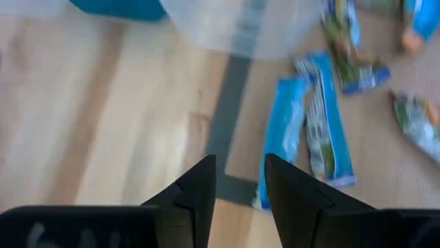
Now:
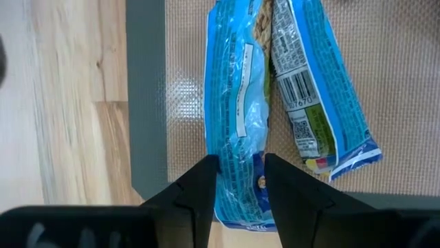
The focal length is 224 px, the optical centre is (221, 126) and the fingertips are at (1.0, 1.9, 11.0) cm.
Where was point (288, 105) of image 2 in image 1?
[311, 141]
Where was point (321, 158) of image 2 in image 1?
[325, 174]
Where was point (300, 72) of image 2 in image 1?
[322, 124]
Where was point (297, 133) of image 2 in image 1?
[313, 158]
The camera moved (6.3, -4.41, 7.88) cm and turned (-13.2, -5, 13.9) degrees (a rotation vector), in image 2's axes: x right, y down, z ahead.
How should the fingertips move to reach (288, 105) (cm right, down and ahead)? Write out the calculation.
In image 1: (311, 141)
Lens distortion: small
Without the rotation = (311, 141) rotated by (13.2, 5, -13.9) degrees = (331, 63)
Parallax in x = 331 - 288 = 43 px
Pixels from centre = 331 - 221 = 110 px
Depth = (focal length · move right - pixels from centre · move ahead) / parallax = (224 · 6.3 - 110 · 7.88) / 43 = (1411.2 - 866.8) / 43 = 544.4 / 43 = 12.7 cm
Right of the camera = (x - centre x) · depth / focal length = (288 - 221) · 12.7 / 224 = 3.8 cm
Down from the camera = (y - centre y) · depth / focal length = (105 - 126) · 12.7 / 224 = -1.2 cm
Offset = (right, down, depth) - fingertips = (3.8, -1.2, 12.7) - (1.0, 1.9, 11.0) = (2.8, -3.1, 1.7) cm
Would closing now pinch that exact spot? no
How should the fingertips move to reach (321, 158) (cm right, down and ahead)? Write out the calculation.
In image 1: (325, 174)
Lens distortion: small
Without the rotation = (325, 174) rotated by (13.2, 5, -13.9) degrees = (351, 94)
Parallax in y = 94 - 158 = -64 px
Pixels from centre = 94 - 126 = -32 px
Depth = (focal length · move down - pixels from centre · move ahead) / parallax = (224 · (-4.41) - (-32) · 7.88) / (-64) = (-987.84 - (-252.16)) / (-64) = -735.68 / (-64) = 11.5 cm
Right of the camera = (x - centre x) · depth / focal length = (321 - 221) · 11.5 / 224 = 5.1 cm
Down from the camera = (y - centre y) · depth / focal length = (158 - 126) · 11.5 / 224 = 1.6 cm
Offset = (right, down, depth) - fingertips = (5.1, 1.6, 11.5) - (1.0, 1.9, 11.0) = (4.1, -0.3, 0.5) cm
Would closing now pinch that exact spot? maybe
